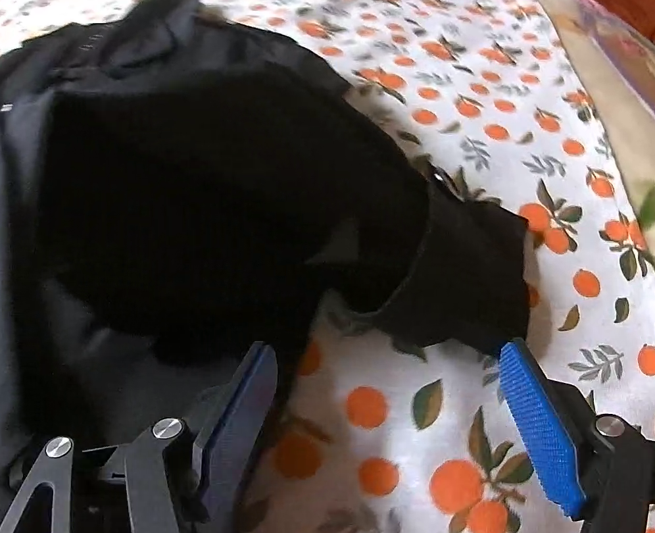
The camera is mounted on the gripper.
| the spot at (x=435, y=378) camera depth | 18.7 centimeters |
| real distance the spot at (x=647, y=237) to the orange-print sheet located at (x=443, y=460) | 21.9 centimeters |
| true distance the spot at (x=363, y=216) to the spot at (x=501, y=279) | 7.4 centimeters |
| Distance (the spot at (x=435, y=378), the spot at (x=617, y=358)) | 11.2 centimeters |
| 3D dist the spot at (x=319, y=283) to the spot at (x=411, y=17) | 40.6 centimeters |
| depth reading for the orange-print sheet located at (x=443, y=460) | 16.3 centimeters |
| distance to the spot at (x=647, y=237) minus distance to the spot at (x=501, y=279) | 4.5 centimeters |
